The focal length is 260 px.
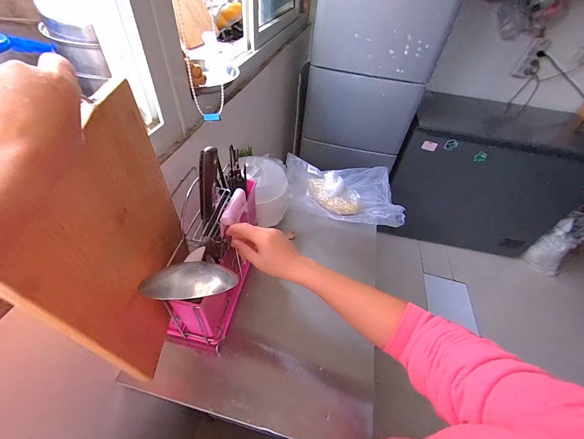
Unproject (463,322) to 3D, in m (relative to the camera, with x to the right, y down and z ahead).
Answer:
(1.151, 0.687, 1.741)

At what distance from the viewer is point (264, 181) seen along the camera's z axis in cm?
80.2

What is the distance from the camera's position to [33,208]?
0.169m

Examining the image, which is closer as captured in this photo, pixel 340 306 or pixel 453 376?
pixel 453 376

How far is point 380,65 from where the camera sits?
1.170 metres

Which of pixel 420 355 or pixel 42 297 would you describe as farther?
pixel 420 355

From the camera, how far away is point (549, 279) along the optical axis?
1.792m

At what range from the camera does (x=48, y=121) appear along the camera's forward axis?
0.555 feet

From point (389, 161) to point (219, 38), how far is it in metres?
1.139

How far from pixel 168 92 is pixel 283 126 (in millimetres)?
943

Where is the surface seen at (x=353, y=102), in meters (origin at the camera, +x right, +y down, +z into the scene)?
(0.340, -0.651, 1.444)

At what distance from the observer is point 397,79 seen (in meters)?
1.188

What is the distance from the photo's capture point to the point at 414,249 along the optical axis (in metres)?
1.749

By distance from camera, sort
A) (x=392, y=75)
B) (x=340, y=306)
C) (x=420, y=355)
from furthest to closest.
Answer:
(x=392, y=75)
(x=340, y=306)
(x=420, y=355)

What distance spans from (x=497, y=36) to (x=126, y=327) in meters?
1.997

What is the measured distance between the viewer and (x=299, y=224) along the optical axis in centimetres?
81.4

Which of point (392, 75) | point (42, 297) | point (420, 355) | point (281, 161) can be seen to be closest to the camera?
point (42, 297)

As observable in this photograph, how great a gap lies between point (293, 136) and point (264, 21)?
520 millimetres

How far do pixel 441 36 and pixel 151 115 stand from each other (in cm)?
112.9

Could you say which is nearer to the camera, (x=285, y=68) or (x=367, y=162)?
(x=285, y=68)

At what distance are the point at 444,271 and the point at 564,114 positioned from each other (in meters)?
1.024

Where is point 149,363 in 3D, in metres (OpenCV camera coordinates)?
(-0.218, 0.220, 0.399)

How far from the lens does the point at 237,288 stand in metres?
0.576
